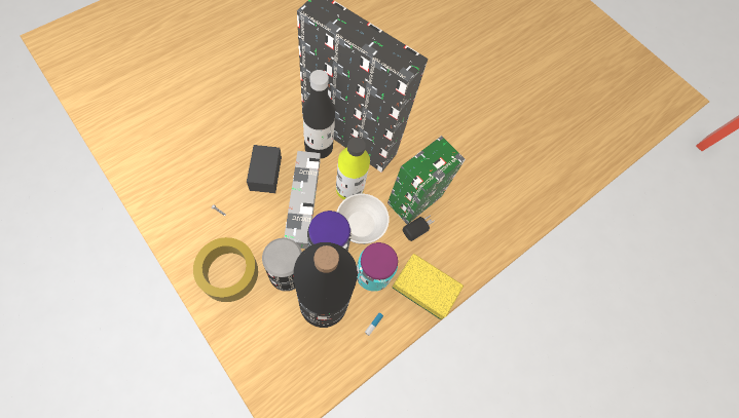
[request] Give me the direct distance from the bottle at (x=319, y=116) to the jar at (x=376, y=266). Measure in cm. A rough figure will do. Digits only.
[reply] 28
[request] Could you estimate how much farther the box at (x=302, y=197) is from the camera than the can at (x=281, y=262), in cm? A rough figure will do. Digits only.
[reply] 14
[request] Would the jar at (x=376, y=266) be more than 30 centimetres from the camera in this shot? (Y/N)
[reply] Y
[request] From the camera's point of view, is the bottle at (x=319, y=116) more than 200 centimetres away? (Y/N)
[reply] N
[request] How much larger is the depth of the spot at (x=58, y=46) than that of the spot at (x=369, y=283), in cm? A rough figure will do. Digits only.
[reply] 18
